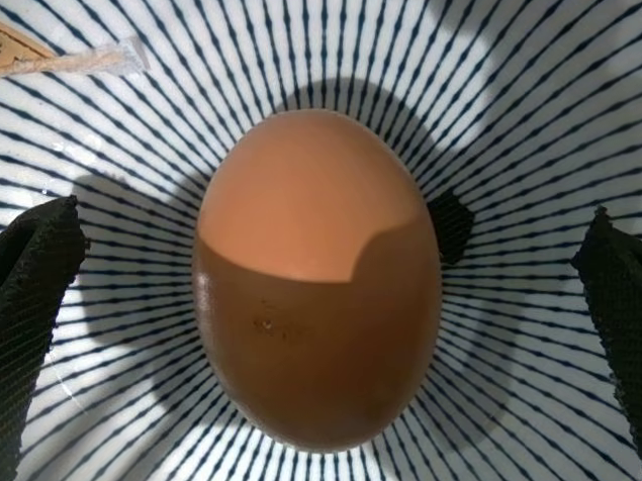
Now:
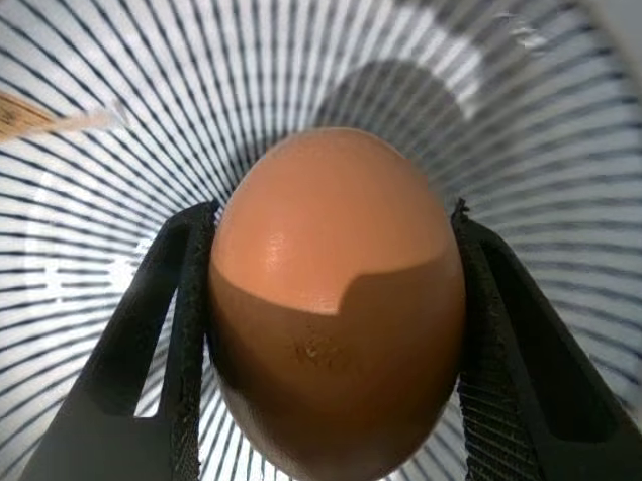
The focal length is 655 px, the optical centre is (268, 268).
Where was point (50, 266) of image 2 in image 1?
hidden
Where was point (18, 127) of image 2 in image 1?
[2, 63]
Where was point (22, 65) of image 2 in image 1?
out of view
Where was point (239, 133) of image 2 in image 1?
[291, 90]
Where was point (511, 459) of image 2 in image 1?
on the gripper
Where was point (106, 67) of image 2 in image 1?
out of view
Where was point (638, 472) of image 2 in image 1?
on the gripper
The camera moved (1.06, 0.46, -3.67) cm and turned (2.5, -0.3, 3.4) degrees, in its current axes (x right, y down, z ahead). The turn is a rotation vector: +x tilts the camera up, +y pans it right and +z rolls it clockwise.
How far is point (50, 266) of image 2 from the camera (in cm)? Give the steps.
In image 1: hidden, so can't triangulate
Estimated depth ≈ 16.5 cm
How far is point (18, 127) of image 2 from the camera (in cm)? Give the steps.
In image 1: (2, 63)
Lens distortion: small
With the camera's turn undone = (2, 63) rotated by (-2.5, 0.3, -3.4) degrees = (-2, 110)
Parallax in x = -2 - 18 = -20 px
Pixels from centre = -2 - 268 = -270 px
Depth = (focal length · move right - pixels from centre · move ahead) / parallax = (655 · 1.06 - (-270) · (-3.67)) / (-20) = (694.3 - 990.9) / (-20) = -296.6 / (-20) = 14.8 cm
